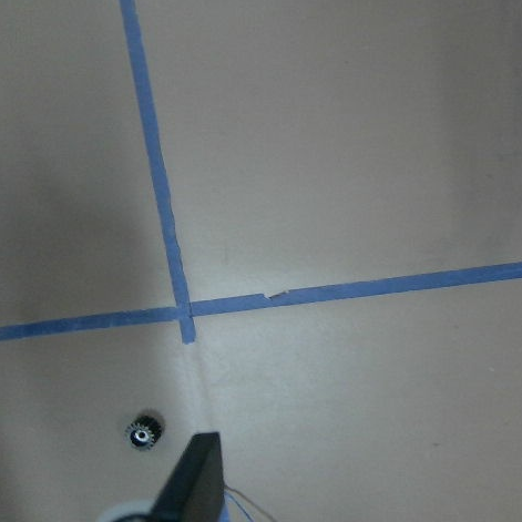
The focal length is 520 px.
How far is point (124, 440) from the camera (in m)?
0.36
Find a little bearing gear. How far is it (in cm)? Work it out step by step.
Location: (143, 432)
Edge pixels: (131, 445), (156, 420)
Span in the image = √((156 - 131)² + (445 - 420)²) = 35 px
True span ≈ 2.6 cm
Depth = focal length · true span / span in the image = 520 · 2.6 / 35 = 38.6 cm
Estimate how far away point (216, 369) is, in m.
0.34
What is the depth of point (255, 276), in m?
0.33
